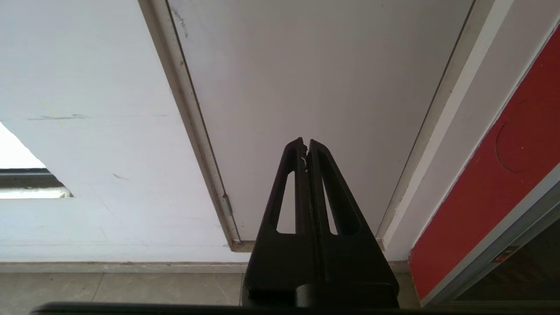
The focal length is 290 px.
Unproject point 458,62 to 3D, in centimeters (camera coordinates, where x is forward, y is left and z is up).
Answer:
(53.5, -34.3, 18.2)

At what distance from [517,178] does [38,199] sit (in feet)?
3.963

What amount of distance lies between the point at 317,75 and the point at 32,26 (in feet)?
1.611

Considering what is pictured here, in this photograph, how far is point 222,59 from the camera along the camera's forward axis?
53.2 centimetres

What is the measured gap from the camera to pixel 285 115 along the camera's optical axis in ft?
2.060

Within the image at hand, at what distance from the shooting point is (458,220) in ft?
2.327

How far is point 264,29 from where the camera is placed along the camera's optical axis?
19.31 inches

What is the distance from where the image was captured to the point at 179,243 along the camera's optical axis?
1.017 meters

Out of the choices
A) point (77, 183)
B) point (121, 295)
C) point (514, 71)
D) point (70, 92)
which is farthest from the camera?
point (121, 295)

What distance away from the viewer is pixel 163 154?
2.232 feet

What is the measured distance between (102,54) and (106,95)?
0.296 ft

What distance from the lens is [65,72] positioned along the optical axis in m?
0.524

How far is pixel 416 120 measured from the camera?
63.5 centimetres

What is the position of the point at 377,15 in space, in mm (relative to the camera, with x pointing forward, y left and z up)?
(472, -166, 239)

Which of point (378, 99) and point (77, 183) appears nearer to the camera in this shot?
point (378, 99)

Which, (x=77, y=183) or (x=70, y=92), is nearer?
(x=70, y=92)

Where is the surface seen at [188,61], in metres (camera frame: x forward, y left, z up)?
(0.536, 0.170, 0.184)

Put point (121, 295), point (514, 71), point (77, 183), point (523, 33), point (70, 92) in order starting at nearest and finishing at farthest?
point (523, 33)
point (514, 71)
point (70, 92)
point (77, 183)
point (121, 295)

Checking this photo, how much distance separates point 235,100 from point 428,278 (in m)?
0.802

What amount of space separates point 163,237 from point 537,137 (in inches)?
40.70

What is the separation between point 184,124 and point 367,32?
40.6 cm

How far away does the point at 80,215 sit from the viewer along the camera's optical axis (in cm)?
89.2

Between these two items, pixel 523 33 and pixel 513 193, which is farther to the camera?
pixel 513 193
